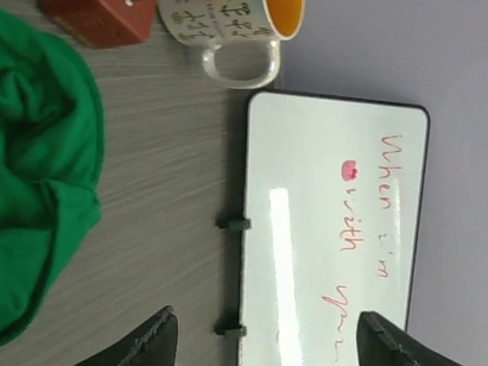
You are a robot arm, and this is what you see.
### Find: distance between gripper tips and the mug. Tell me briefly.
Right now, the mug is 356 mm from the gripper tips.

